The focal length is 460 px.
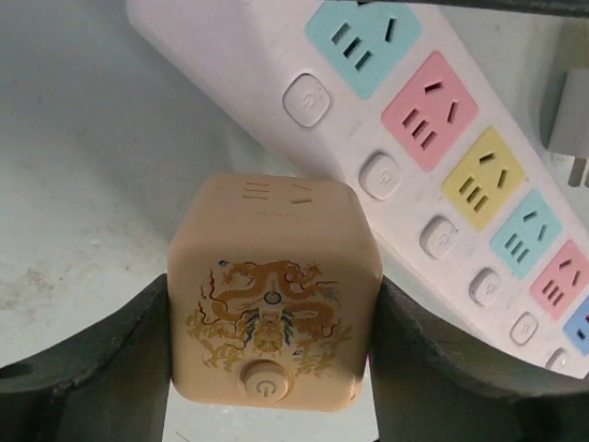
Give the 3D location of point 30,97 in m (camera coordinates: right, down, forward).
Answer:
(-0.088, -0.041, 0.151)

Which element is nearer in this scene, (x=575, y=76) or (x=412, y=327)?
(x=412, y=327)

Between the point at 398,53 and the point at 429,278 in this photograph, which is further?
the point at 429,278

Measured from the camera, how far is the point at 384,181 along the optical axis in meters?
0.178

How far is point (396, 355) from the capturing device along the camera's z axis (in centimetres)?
10.3

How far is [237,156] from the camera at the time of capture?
0.184 m

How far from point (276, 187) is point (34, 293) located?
0.100 meters

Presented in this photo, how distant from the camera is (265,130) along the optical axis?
15.3 cm

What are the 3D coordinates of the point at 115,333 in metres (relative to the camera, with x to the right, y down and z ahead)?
(-0.036, 0.023, 0.092)

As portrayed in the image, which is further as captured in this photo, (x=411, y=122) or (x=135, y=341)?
(x=411, y=122)

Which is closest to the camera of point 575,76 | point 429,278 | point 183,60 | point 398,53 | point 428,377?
point 428,377

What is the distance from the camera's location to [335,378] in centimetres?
12.6

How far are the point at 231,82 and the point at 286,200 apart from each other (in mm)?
41

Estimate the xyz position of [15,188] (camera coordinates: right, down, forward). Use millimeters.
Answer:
(-97, -11, 156)

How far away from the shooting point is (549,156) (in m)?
0.250

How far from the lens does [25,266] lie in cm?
16.5

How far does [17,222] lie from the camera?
160 millimetres

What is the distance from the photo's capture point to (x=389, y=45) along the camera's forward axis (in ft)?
0.533

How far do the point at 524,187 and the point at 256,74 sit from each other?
0.133 m

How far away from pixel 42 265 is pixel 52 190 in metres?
0.029

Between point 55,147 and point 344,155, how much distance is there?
102 millimetres

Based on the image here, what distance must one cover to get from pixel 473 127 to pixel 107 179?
0.470 feet

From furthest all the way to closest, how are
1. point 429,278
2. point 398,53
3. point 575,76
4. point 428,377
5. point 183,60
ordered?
point 575,76, point 429,278, point 398,53, point 183,60, point 428,377
